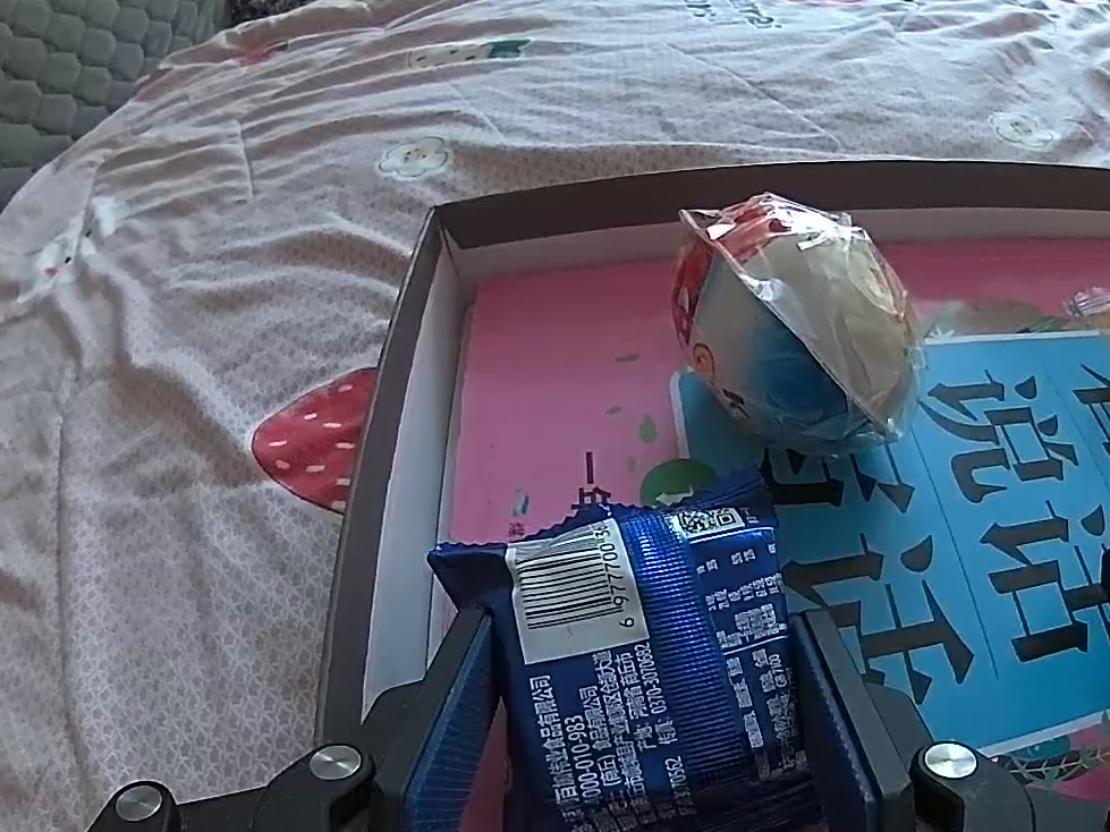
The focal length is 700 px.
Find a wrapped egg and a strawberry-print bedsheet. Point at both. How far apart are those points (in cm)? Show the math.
Wrapped egg: at (798, 338), depth ≈ 13.7 cm
Strawberry-print bedsheet: at (151, 349), depth ≈ 21.8 cm
Difference across the image ≈ 22.2 cm
Depth difference = 21.8 − 13.7 = 8.1 cm
Distance = √(difference across the image² + depth difference²) = √(22.2² + 8.1²) = 23.6 cm
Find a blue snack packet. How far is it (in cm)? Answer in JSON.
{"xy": [651, 667], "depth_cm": 11.4}
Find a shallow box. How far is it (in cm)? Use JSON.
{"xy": [390, 395], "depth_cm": 16.0}
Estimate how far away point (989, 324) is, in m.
0.197
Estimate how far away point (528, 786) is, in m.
0.105
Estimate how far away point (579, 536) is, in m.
0.127
